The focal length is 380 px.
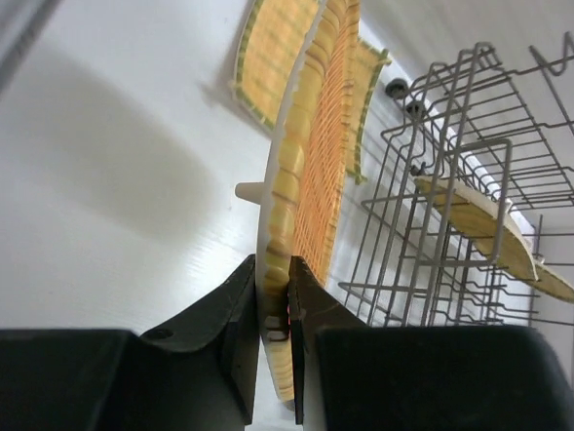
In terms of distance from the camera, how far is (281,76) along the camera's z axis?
448mm

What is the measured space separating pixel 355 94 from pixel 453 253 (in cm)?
32.5

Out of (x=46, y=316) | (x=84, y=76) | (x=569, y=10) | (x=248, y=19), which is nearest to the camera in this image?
(x=46, y=316)

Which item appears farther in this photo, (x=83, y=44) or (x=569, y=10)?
(x=569, y=10)

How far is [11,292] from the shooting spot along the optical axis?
0.902ft

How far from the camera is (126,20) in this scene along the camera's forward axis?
344 mm

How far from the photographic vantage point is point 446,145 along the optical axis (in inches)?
25.37

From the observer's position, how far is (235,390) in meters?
0.077

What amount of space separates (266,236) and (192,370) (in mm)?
63

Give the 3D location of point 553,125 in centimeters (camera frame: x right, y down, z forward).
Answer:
(42.2, -14.3, 59.0)

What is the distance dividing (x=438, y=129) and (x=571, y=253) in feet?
2.153

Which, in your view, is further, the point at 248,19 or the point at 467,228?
the point at 467,228

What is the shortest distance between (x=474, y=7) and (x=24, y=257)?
607 millimetres

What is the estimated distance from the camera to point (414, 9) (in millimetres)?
554

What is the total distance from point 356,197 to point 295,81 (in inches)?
16.51

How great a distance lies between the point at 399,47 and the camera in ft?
2.019

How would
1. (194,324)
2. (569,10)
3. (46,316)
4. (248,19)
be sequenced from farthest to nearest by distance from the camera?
(569,10), (248,19), (46,316), (194,324)

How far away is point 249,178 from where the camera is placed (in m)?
0.415

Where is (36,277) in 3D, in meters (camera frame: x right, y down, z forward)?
(-0.187, 0.046, 0.285)

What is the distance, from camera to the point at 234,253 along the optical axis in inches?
15.56

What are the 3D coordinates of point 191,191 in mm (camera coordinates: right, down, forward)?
(-92, -23, 370)

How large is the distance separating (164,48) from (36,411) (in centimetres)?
38.9

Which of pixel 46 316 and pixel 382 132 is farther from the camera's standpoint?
pixel 382 132
